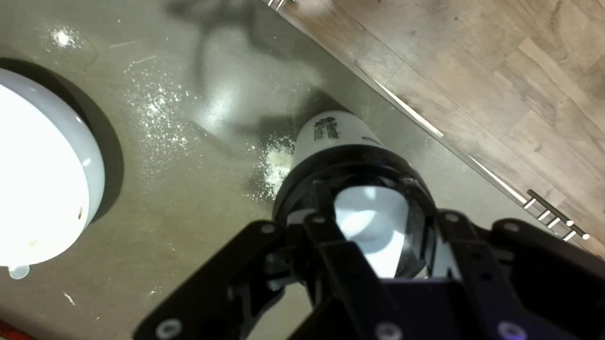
Question: What's the depth to pixel [349, 30], in centimeters?
Answer: 117.4 centimetres

Question: Distance from camera to pixel [553, 98]: does it exceed 200 centimetres?
Answer: No

Question: Pick the farther one: pixel [32, 283] or pixel [51, 143].
Answer: Pixel [32, 283]

Question: Pixel [32, 283] is how far from pixel [316, 156], in centimeters?
Answer: 39.4 centimetres

